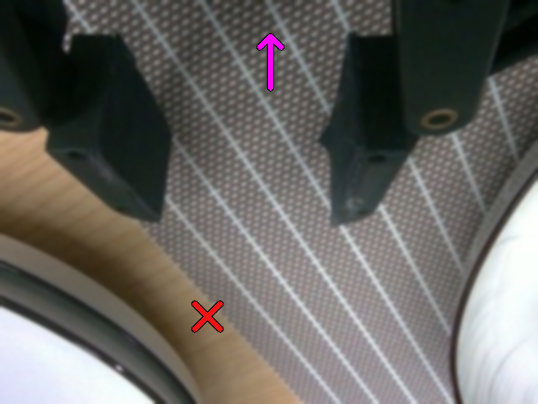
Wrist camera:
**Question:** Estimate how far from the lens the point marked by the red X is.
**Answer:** Approx. 14.2 cm.

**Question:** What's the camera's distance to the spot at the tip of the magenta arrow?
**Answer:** Approx. 9.6 cm.

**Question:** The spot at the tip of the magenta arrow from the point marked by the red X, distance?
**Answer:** Approx. 9.2 cm.

